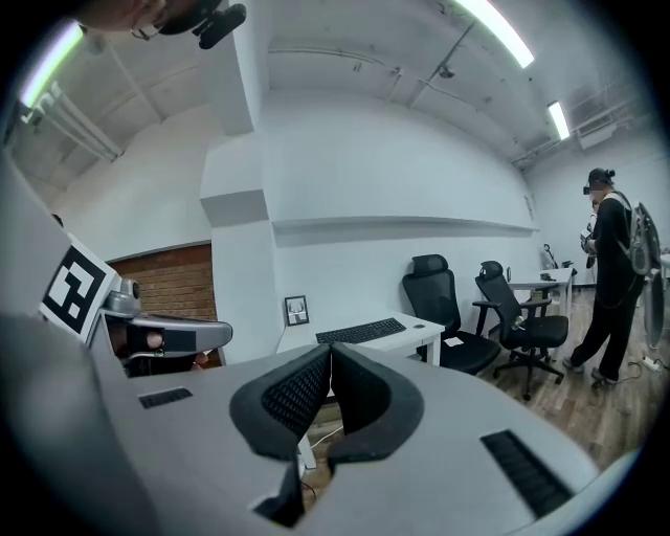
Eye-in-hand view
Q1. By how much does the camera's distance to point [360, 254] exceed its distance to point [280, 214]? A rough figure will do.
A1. 25cm.

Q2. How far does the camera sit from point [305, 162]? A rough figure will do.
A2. 107cm.

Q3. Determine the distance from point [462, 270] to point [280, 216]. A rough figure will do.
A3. 188cm.

